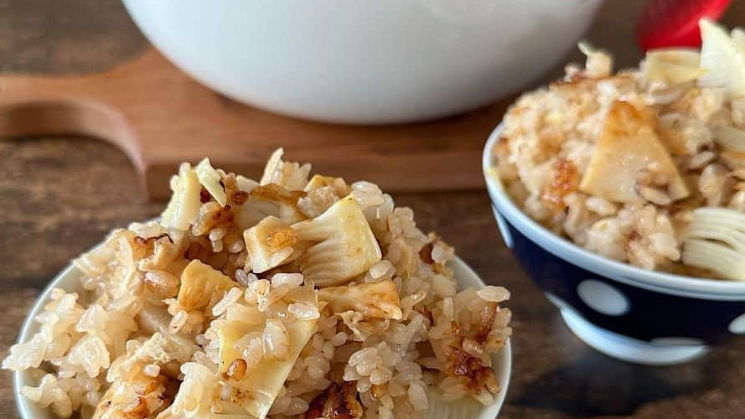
Operator: how far away is the surface at column 414, row 121 from the camera in this shot
Answer in inches. Digits only.
Robot: 20.9
Operator: How far off is the bowl foot from whoever took this picture? Answer in inches. Digits only.
Robot: 17.3
Operator: Distance of the wooden cutting board from the lens? Answer in inches. Digits only.
Robot: 21.2
Operator: From the camera's viewpoint, is the rice bowl filled with rice near column 264, row 346 closer in than the surface at column 636, row 411?
Robot: yes
